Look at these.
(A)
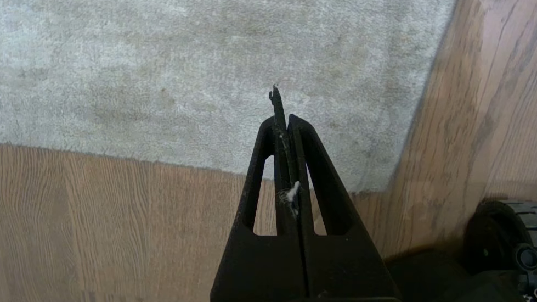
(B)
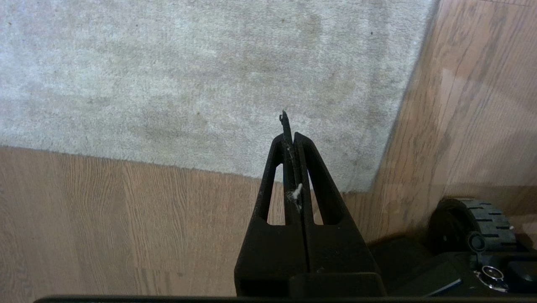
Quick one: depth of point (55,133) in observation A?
49.4 centimeters

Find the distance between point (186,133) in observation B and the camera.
48.6 centimeters

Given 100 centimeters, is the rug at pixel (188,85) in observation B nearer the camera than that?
yes

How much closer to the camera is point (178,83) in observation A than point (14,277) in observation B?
20.0 centimeters

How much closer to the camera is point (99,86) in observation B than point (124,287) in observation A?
16.0 centimeters

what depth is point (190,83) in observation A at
46.2 centimeters

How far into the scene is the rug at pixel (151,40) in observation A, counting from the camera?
43.9 centimeters

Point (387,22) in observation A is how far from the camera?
42.8 centimeters

